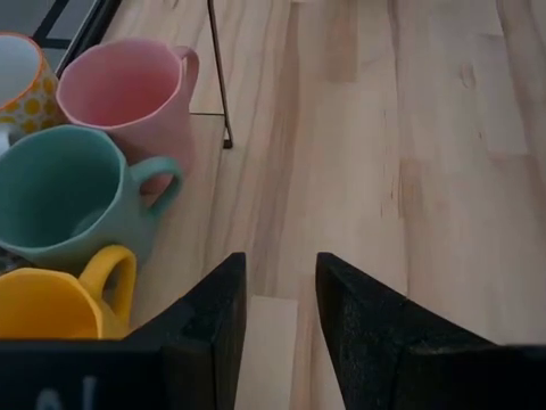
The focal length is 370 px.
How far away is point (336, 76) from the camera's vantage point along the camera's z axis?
0.454 m

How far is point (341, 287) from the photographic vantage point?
0.084 meters

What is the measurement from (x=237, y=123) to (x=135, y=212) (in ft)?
0.703

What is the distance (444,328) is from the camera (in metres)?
0.065

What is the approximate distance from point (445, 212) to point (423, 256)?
55mm

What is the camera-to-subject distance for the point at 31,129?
0.249m

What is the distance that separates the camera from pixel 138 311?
268 millimetres

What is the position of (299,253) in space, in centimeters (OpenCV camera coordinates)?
(2.4, 4.5, 34.2)

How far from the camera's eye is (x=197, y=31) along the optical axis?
495 millimetres

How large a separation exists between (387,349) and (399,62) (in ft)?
1.545

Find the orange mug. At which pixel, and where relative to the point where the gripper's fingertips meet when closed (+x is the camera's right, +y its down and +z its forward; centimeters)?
[36, 308], offset (-14.1, 3.9, 9.5)

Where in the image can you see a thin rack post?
[217,68]

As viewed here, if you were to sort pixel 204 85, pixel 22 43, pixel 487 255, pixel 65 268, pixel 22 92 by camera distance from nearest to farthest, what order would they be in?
pixel 65 268 < pixel 22 92 < pixel 22 43 < pixel 487 255 < pixel 204 85

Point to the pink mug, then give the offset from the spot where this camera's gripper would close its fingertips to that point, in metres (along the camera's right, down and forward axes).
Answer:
[121, 97], offset (-0.124, -0.105, 0.174)

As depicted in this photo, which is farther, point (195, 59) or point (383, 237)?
point (383, 237)

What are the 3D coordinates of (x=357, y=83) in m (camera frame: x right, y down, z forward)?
(0.101, -0.145, 0.448)

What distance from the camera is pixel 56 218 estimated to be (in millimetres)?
258

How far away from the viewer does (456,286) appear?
1.081 feet

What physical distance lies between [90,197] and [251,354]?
178mm

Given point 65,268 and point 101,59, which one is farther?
point 101,59
